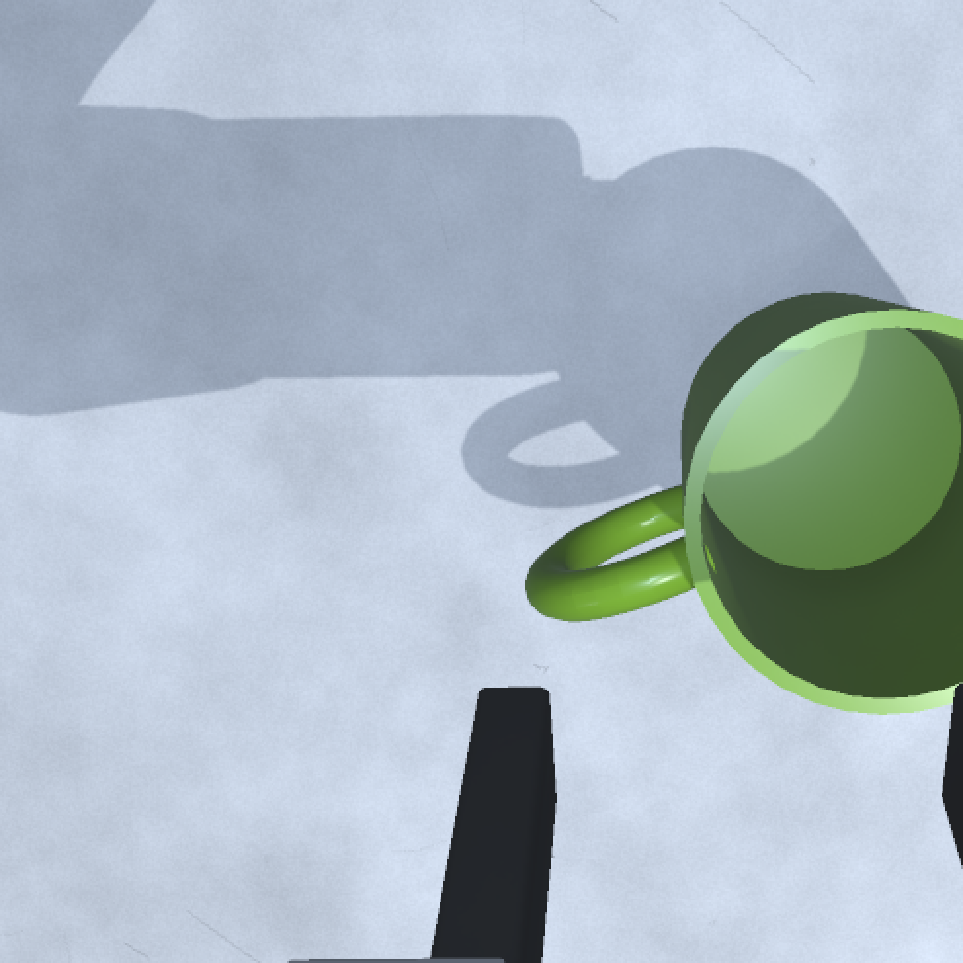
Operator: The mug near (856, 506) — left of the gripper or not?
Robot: no
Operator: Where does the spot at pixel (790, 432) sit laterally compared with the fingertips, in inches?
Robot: right: 1 in
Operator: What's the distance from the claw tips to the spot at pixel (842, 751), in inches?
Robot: 8 in
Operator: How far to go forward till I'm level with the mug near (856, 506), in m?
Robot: 0.17 m
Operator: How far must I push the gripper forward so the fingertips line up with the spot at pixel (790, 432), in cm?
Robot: 17 cm
